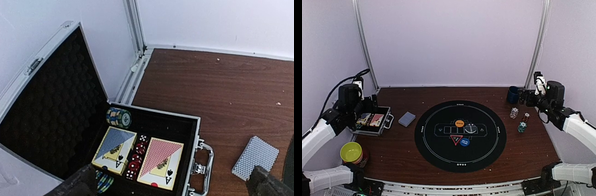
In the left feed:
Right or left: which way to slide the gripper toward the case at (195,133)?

right

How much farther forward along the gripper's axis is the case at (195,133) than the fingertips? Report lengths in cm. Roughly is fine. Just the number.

21

